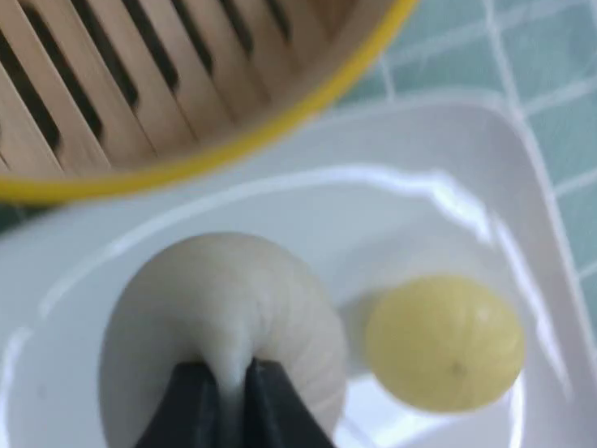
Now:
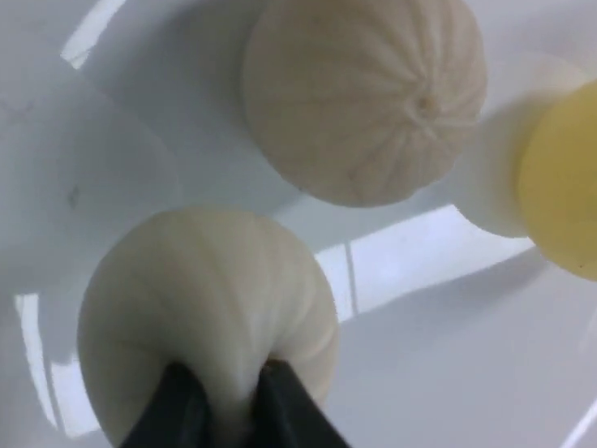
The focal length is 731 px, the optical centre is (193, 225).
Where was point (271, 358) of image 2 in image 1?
on the gripper
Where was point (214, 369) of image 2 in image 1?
moved
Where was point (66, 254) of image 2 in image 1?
[25, 419]
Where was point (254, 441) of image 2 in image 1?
on the gripper
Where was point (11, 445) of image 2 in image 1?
out of view
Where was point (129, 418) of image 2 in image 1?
on the gripper
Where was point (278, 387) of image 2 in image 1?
on the gripper
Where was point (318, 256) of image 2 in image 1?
hidden
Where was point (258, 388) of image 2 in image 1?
on the gripper
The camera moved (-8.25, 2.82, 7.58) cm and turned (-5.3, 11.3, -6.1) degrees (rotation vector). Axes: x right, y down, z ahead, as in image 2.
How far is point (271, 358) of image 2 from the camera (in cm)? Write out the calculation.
In image 1: it moves with the camera, so can't triangulate
Depth by eye ≈ 11.2 cm
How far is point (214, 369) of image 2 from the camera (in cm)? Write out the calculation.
In image 1: it moved, so can't triangulate
Depth by eye ≈ 10.1 cm
